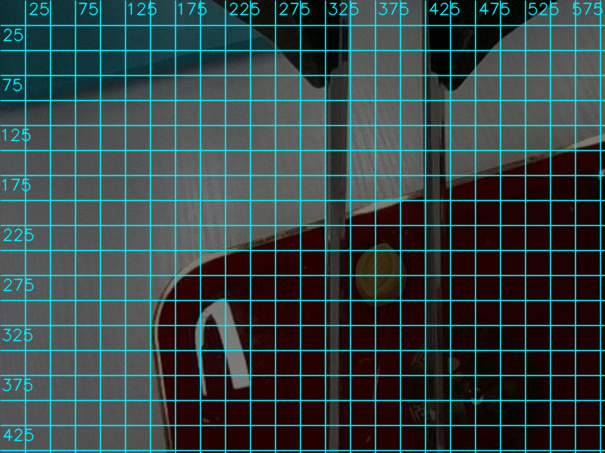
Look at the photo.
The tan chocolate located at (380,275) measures 0.022 metres across.
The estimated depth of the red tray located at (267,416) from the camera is 0.242 metres.
